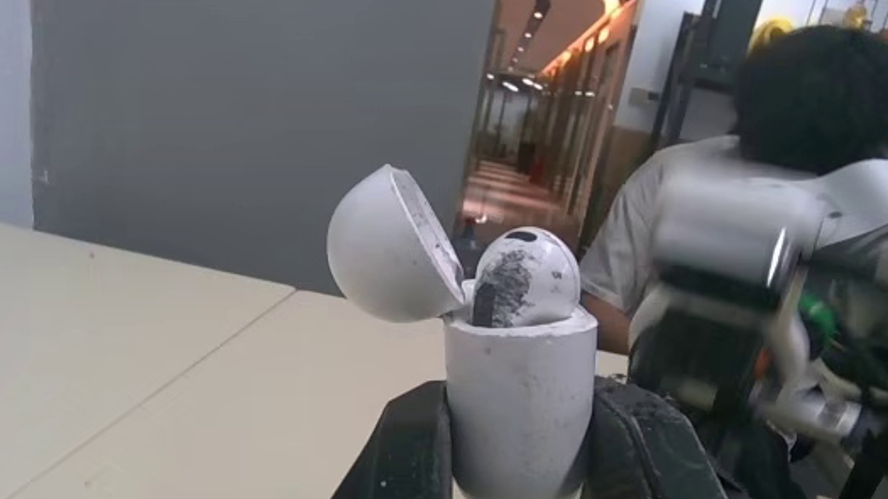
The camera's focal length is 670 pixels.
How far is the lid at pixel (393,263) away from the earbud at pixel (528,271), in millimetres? Somewhere around 17 millimetres.
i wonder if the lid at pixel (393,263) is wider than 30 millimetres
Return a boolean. false
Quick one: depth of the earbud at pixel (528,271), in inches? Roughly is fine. About 3 inches from the camera.
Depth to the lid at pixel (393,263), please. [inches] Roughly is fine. Estimated at 3 inches.
